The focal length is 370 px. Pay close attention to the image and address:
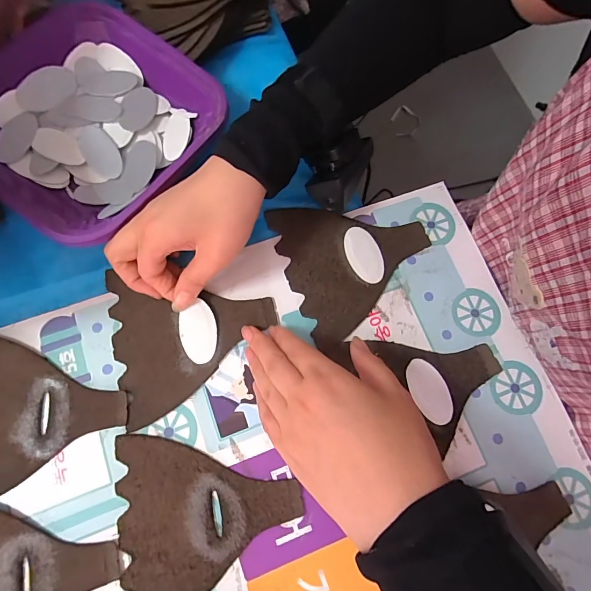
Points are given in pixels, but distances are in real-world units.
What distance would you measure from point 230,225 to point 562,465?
0.301 m

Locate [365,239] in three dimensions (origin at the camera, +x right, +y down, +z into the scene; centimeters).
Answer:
(6.0, -4.8, 31.8)

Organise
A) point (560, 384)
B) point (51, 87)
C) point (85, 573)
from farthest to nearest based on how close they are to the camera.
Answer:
1. point (51, 87)
2. point (560, 384)
3. point (85, 573)

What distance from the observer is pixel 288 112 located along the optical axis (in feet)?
0.814

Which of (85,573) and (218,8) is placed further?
(218,8)

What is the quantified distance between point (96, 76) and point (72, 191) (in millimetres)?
111

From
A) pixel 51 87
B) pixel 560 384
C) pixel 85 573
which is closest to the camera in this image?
pixel 85 573

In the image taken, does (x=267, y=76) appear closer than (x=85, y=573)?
No

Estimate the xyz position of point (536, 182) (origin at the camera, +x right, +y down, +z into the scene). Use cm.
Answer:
(15.3, -7.2, 23.7)

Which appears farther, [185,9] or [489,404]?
[185,9]

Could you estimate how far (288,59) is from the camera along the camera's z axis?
369 mm

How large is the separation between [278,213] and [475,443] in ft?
0.782

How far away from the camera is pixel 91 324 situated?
29.2 cm

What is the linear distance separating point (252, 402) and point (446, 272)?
0.634ft

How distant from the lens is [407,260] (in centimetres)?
31.8

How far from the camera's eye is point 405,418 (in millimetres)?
197

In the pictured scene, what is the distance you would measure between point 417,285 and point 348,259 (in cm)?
6.2

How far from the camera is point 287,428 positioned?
22.1cm

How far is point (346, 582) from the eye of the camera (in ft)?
0.831

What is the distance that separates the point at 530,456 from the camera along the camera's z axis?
0.281 m

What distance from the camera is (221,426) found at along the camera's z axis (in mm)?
279

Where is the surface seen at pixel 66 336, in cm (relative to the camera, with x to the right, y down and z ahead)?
(-17.7, 3.1, 28.9)

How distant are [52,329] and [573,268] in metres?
0.360
